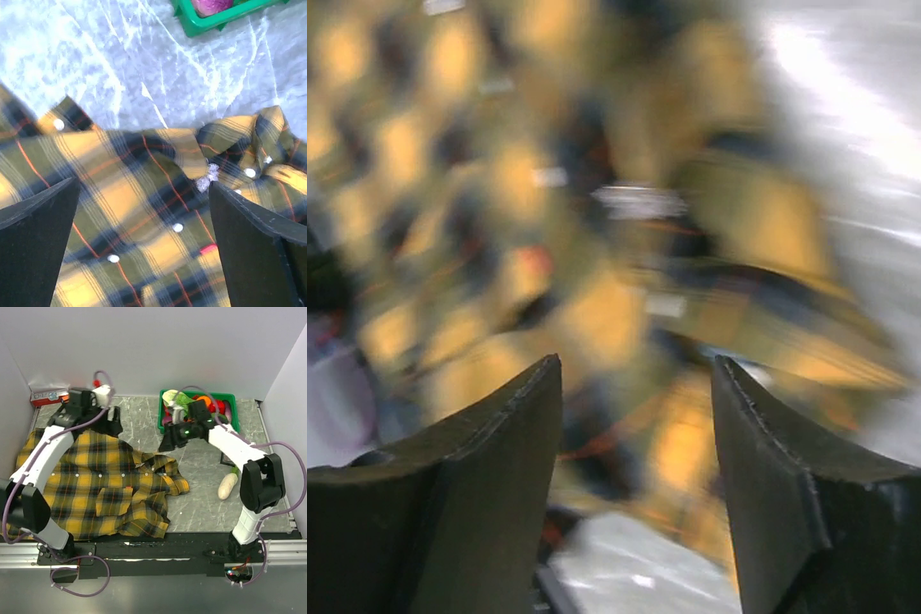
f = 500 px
> Could you estimate how far the spot at pixel x=780, y=522 is from the camera? Report lengths in centimetres. Reply in plain English.
The depth is 6.4 centimetres.
> The shirt at x=605, y=295 or the spot at pixel x=468, y=553: which one is nearer the camera? Reply in plain English.
the spot at pixel x=468, y=553
> From this vantage point, how far off is the spot at pixel x=495, y=88? Report lengths in centimetres. Reply in plain English.
Around 38.0 centimetres.
